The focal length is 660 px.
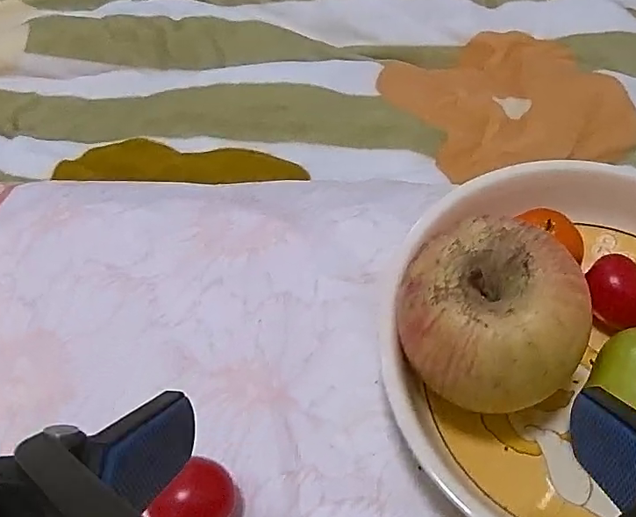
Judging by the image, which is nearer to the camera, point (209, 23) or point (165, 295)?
point (165, 295)

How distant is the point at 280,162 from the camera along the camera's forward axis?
2.009 feet

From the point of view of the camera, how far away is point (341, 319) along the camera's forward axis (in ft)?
0.96

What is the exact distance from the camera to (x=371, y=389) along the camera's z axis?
0.27 m

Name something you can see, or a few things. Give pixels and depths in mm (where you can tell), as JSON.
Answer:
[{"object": "big apple", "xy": [493, 314], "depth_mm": 218}, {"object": "striped floral quilt", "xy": [305, 36], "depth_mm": 750}, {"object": "cream bowl", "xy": [482, 203]}, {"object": "small red fruit", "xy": [189, 500], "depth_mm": 219}]

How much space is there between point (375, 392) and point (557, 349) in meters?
0.08

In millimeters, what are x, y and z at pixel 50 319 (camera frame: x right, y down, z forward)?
(-128, 29, 293)

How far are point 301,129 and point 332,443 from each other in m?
0.43

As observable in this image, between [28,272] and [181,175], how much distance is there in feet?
1.02

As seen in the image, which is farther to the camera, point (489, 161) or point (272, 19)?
point (272, 19)

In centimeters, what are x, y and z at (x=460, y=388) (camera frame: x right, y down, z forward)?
(4.9, 4.6, 22.3)

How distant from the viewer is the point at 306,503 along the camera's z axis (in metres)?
0.24

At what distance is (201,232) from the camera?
1.067 ft

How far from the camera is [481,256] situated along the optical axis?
22.9 cm

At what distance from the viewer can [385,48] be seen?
28.52 inches

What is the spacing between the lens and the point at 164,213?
13.20 inches

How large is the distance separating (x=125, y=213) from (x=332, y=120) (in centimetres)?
34.3

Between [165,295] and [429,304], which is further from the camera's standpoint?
[165,295]
